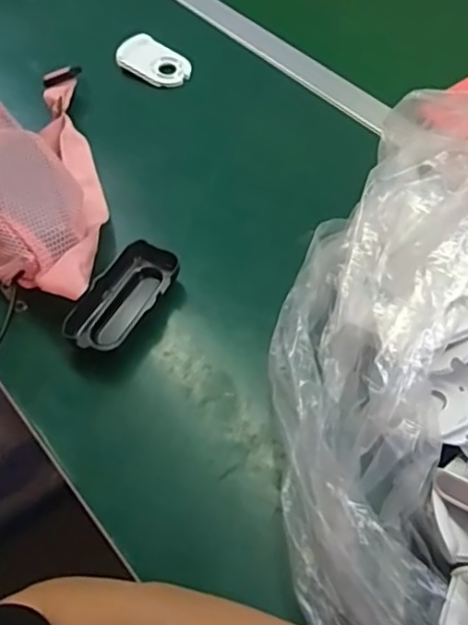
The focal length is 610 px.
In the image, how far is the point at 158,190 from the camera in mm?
612

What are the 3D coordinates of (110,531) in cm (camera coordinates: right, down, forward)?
(-8.1, 14.4, 40.7)

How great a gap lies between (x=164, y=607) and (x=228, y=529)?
9.1cm

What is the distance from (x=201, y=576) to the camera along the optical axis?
0.394m

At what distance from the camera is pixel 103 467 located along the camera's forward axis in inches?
16.98

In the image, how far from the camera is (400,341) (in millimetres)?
391

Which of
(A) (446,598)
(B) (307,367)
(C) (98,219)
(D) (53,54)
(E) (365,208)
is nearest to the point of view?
(A) (446,598)

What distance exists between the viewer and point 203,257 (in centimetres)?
56.6

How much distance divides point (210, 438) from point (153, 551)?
0.086 meters

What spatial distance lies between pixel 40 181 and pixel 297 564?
0.375 m

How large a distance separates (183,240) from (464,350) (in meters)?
0.281

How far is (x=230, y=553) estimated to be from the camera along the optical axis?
0.400m

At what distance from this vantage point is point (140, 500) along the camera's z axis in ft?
1.378

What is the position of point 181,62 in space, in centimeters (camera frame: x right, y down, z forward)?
(-6.1, -29.2, 70.5)

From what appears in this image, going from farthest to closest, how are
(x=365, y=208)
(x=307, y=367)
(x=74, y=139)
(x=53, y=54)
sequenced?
(x=53, y=54)
(x=74, y=139)
(x=365, y=208)
(x=307, y=367)

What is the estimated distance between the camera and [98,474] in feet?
1.402

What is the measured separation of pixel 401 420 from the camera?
1.215 feet

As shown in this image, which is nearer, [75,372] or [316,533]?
[316,533]

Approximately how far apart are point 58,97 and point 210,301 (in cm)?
28.4

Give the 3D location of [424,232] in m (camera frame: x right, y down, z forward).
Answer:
(0.146, -0.062, 0.461)

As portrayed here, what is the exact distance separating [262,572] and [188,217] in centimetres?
33.9

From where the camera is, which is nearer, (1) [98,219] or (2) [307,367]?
(2) [307,367]

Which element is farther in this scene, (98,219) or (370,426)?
(98,219)
